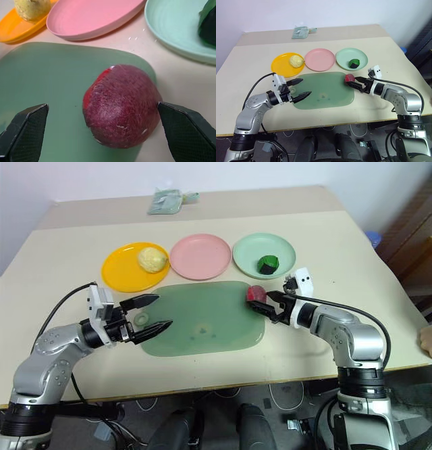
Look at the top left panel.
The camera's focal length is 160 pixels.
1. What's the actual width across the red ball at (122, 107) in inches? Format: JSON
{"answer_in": 2.0}
